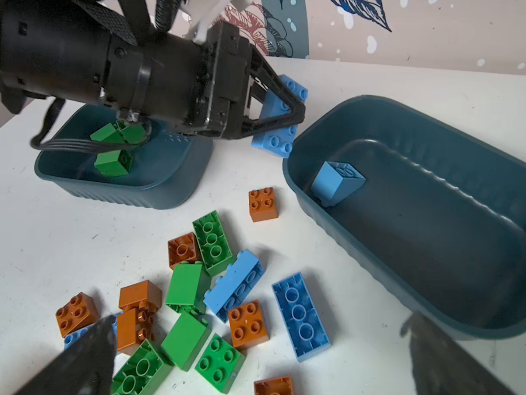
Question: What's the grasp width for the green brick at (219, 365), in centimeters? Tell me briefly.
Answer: It measures about 3.5 cm.

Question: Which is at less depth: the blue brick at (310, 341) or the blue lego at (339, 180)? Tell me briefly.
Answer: The closer one is the blue brick.

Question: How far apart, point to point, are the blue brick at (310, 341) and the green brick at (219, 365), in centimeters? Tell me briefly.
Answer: Roughly 8.3 cm.

